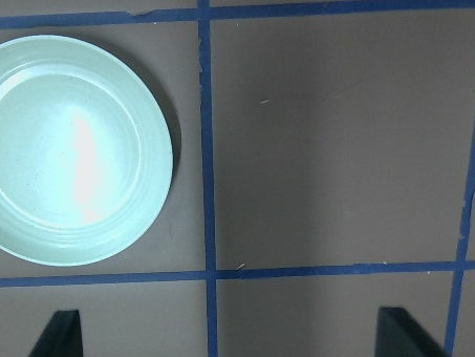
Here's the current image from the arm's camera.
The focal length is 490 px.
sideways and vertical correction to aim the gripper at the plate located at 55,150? left 140 millimeters and up 23 millimeters
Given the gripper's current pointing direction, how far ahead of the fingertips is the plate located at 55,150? 282 millimeters
